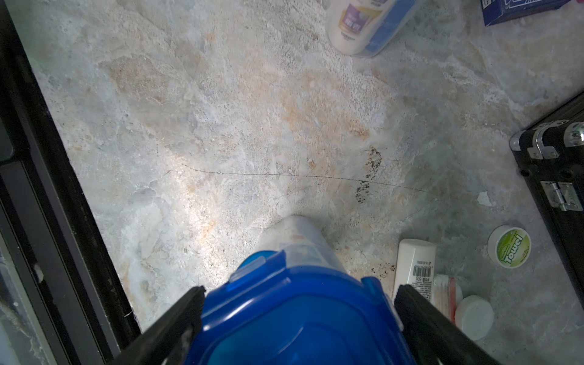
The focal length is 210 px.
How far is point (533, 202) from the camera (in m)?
0.245
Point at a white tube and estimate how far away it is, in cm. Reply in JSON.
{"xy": [414, 265], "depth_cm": 20.8}
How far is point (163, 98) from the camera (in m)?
0.199
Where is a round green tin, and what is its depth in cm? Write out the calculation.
Location: (508, 246)
Edges: (504, 268), (513, 227)
Size in the image = √((513 − 504)² + (268 − 227)²) = 42 px
Physical size ≈ 4.6 cm
Distance = focal length × physical size ÷ size in the image = 210 × 4.6 ÷ 42 = 23.0 cm
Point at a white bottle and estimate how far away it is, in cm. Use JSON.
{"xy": [351, 28], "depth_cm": 17.2}
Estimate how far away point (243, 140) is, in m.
0.207
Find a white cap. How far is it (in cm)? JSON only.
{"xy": [474, 316], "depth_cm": 24.7}
